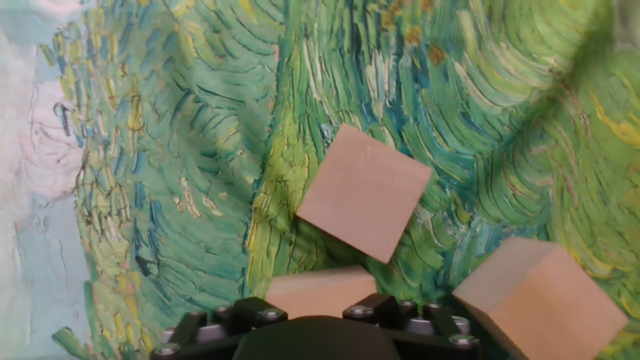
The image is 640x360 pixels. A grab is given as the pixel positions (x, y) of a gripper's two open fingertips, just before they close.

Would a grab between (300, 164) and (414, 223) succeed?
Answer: Yes

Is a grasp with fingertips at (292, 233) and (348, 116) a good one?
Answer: Yes

